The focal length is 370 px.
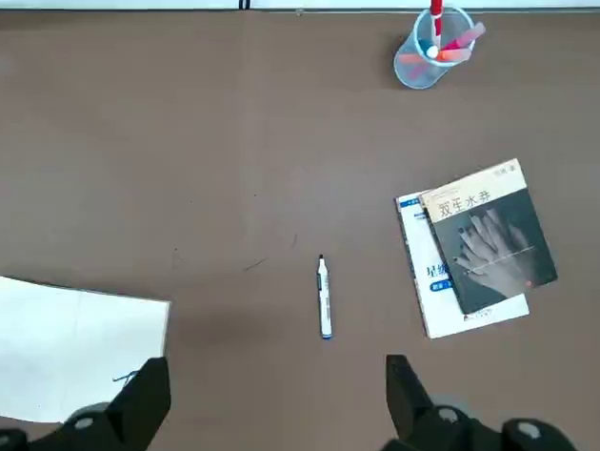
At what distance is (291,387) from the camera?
1.967 ft

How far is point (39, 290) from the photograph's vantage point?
0.577 m

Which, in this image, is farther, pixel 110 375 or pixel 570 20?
pixel 570 20

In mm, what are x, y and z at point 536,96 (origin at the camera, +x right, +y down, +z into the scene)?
(402, -219, 621)

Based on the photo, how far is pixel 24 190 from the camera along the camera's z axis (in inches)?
23.26

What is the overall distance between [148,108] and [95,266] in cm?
27.0

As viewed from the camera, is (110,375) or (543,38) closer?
(110,375)

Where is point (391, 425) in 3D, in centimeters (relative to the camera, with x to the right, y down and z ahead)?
(15.2, 33.0, 60.2)

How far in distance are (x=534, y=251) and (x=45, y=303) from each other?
2.580 ft

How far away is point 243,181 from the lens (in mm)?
603

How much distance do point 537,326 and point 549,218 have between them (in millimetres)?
183

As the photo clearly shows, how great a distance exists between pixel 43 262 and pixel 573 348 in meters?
0.889

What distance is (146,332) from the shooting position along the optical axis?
586 mm

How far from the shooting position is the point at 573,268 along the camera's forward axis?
2.027ft

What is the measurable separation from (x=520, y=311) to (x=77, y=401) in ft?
2.398

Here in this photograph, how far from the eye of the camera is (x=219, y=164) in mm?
602

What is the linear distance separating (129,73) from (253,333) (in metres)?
0.469

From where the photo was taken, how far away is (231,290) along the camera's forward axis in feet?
1.968

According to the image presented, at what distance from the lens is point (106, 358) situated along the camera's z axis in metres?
0.580

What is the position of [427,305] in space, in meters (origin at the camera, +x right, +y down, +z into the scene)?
(0.208, 0.131, 0.601)
